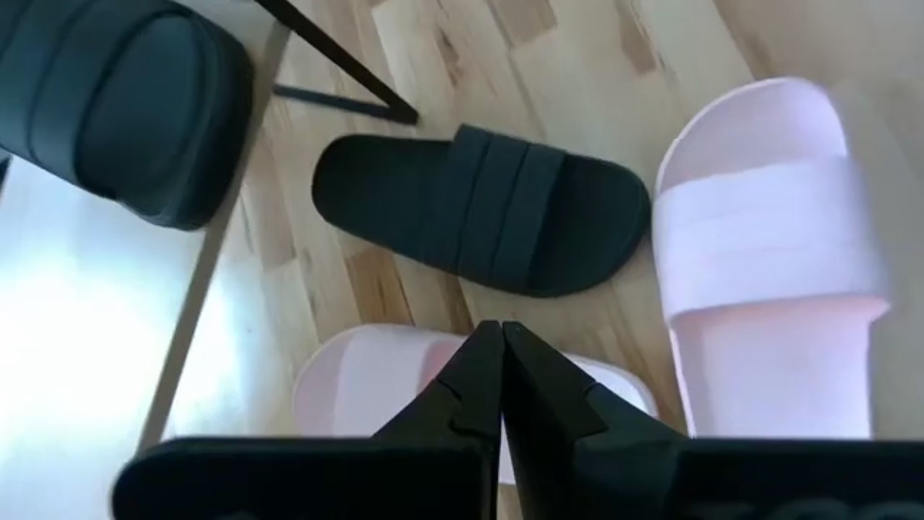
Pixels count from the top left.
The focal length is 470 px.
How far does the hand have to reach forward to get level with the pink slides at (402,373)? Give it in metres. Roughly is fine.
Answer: Estimated 0.16 metres.
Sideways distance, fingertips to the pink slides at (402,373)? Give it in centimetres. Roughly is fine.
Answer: I'd say 5 centimetres to the left.
